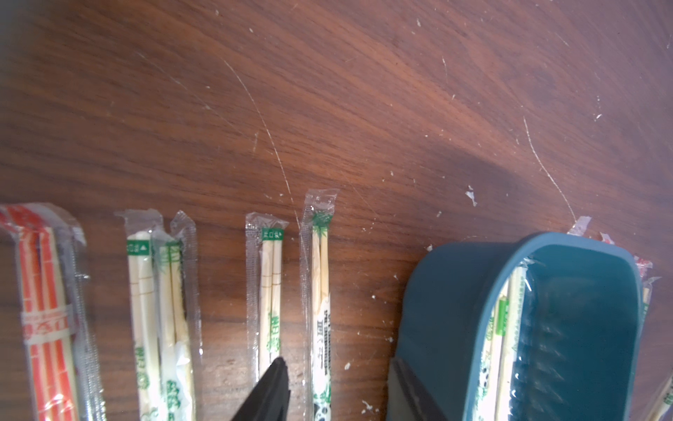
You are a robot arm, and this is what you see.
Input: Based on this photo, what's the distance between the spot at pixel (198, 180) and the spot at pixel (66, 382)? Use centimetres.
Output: The distance is about 9.2 centimeters.
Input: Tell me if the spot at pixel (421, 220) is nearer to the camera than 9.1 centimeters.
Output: no
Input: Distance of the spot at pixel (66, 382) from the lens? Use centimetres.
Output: Its depth is about 9.5 centimeters.
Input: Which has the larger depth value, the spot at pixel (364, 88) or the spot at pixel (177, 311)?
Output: The more distant is the spot at pixel (364, 88).
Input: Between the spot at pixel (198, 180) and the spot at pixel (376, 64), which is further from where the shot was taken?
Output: Farther: the spot at pixel (376, 64)
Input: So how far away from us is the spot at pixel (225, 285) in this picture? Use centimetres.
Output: I'd say 11.8 centimeters.
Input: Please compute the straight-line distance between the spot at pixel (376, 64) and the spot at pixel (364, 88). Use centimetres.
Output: Straight line: 1.7 centimeters.
